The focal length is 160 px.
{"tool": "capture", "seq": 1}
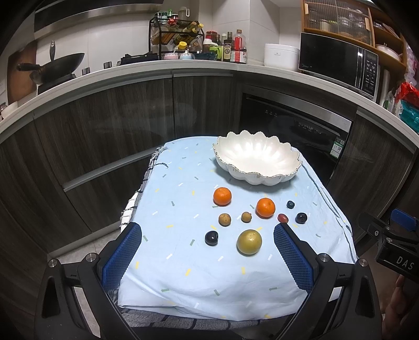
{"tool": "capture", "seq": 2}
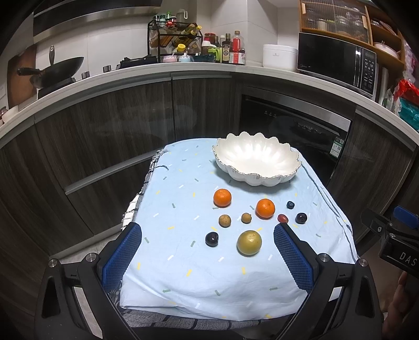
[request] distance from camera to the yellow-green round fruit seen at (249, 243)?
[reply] 10.5 inches
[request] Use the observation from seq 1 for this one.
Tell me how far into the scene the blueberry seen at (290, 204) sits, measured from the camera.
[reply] 14.7 inches
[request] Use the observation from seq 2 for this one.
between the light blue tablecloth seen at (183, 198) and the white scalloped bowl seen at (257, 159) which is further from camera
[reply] The white scalloped bowl
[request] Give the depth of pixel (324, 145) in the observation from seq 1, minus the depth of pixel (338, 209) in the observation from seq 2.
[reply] 7.9 inches
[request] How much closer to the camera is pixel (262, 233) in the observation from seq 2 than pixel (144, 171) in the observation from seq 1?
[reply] 16.0 inches
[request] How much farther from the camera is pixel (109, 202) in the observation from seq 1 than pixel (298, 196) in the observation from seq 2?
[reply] 10.6 inches
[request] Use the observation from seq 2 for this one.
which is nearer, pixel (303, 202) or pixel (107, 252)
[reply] Pixel (107, 252)
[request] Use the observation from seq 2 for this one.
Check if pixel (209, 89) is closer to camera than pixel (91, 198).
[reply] No
